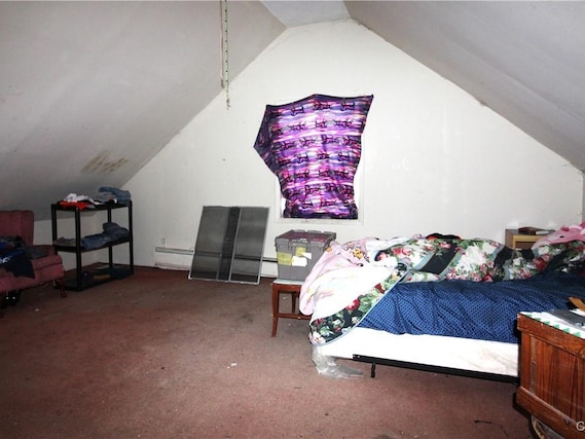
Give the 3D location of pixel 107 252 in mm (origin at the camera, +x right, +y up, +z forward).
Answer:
(-2641, -470, 5506)

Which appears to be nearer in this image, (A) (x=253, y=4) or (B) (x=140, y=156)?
(A) (x=253, y=4)

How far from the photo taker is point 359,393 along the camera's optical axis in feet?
7.33

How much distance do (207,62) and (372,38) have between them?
179 centimetres

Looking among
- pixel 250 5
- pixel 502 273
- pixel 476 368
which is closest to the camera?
pixel 476 368

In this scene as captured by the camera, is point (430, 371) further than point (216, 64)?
No

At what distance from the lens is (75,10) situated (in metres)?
2.48

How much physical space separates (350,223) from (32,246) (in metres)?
3.41

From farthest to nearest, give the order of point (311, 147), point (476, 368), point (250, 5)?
point (311, 147)
point (250, 5)
point (476, 368)

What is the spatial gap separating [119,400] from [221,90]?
3.70 metres

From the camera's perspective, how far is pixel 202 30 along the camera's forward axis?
3.51m

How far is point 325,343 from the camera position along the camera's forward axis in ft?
7.57

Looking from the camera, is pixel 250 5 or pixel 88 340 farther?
pixel 250 5

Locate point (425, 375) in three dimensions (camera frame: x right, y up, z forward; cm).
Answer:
(83, -98, 244)

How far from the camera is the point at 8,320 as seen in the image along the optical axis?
3.33m

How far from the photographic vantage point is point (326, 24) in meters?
4.35

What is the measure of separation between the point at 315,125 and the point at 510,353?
308cm

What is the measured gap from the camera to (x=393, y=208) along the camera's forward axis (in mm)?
4335

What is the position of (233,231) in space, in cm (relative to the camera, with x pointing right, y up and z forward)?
(-72, -15, 475)

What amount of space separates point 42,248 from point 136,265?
4.75 ft

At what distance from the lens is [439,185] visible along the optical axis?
4179 millimetres

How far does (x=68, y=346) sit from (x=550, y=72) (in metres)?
3.66

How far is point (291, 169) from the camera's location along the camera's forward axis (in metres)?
4.55
